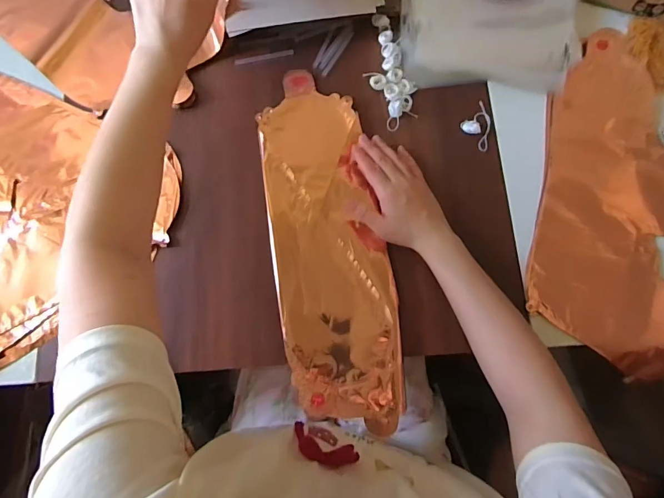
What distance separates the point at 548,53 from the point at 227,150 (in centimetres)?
44.7

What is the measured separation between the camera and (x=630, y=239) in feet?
1.611

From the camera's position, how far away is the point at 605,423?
2.870 feet

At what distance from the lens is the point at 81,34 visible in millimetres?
537

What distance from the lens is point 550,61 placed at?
1.748 feet

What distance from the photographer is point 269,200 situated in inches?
19.29

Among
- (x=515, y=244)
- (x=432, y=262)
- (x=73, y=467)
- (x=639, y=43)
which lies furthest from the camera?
(x=639, y=43)

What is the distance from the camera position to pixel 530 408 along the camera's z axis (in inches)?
14.95

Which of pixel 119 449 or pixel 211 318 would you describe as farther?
pixel 211 318

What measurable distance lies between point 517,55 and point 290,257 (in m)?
0.411

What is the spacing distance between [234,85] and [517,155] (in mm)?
385

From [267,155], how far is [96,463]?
0.372 metres

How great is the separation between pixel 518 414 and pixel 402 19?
50.9 centimetres

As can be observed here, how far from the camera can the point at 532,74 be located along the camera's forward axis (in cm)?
53.4

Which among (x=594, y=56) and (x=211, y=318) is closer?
(x=211, y=318)

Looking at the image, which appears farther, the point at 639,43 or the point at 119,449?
the point at 639,43

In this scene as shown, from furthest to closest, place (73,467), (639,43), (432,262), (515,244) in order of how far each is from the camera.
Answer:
(639,43) → (515,244) → (432,262) → (73,467)

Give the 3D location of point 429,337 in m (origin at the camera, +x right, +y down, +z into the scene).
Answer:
(0.113, 0.103, 0.463)

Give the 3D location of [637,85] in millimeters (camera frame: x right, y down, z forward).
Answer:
(410, -220, 533)

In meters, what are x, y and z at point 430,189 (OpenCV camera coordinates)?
(0.123, -0.074, 0.493)

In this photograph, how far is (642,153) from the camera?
52.0cm

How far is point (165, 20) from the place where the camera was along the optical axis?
1.228ft

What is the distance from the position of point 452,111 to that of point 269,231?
0.950ft
